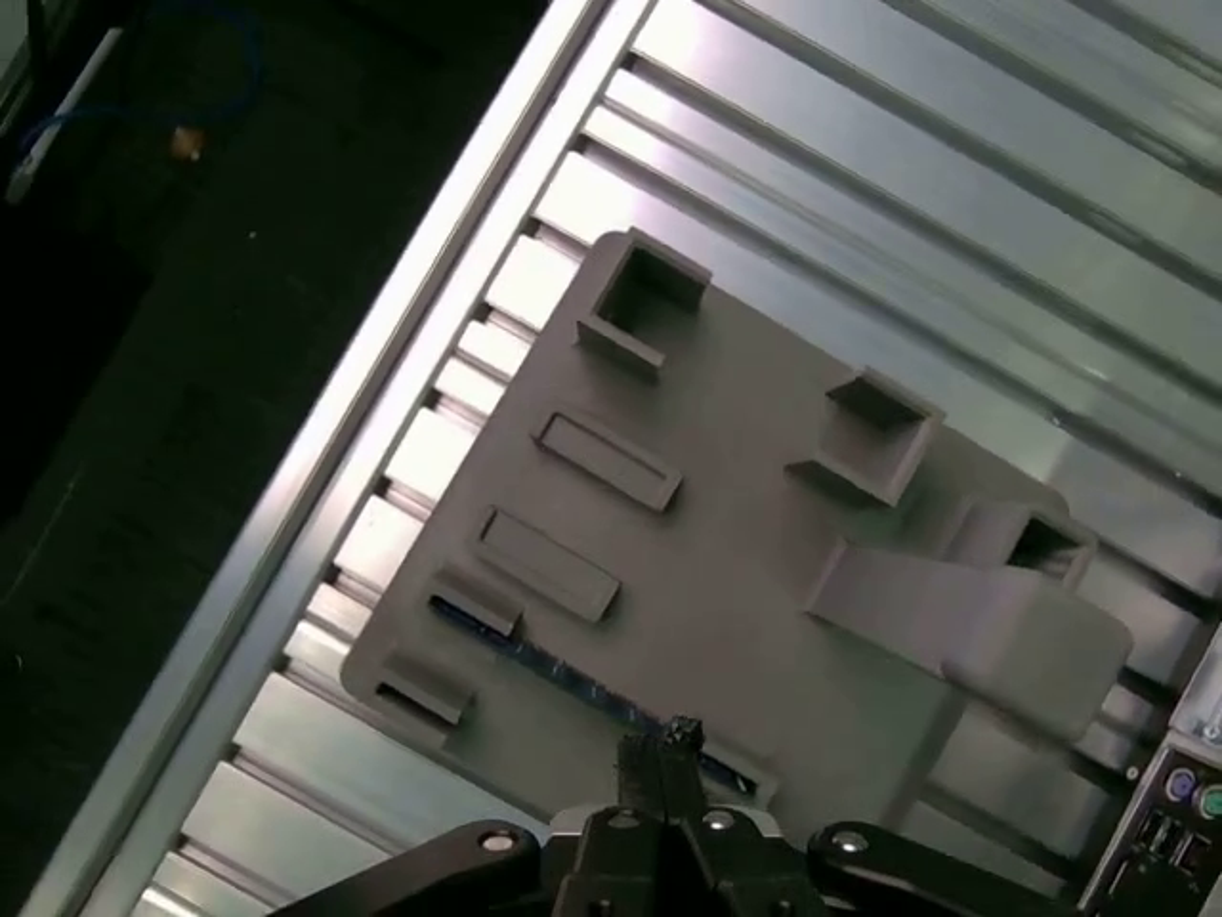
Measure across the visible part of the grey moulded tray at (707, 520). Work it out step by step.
Real size ≈ 20.8 cm
Edges: (471, 453), (929, 728)
Size in pixels = sqrt((929 - 471)^2 + (728 - 453)^2) = 534 px
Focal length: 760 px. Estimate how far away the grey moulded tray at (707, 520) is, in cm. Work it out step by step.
Depth = focal length * real size / size in pixels = 760 * 20.8 / 534 = 29.6 cm
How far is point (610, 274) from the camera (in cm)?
25.8
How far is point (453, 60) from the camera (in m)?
1.140
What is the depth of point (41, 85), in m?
0.960
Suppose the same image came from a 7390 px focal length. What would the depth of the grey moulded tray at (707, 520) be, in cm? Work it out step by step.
Depth = focal length * real size / size in pixels = 7390 * 20.8 / 534 = 287.9 cm
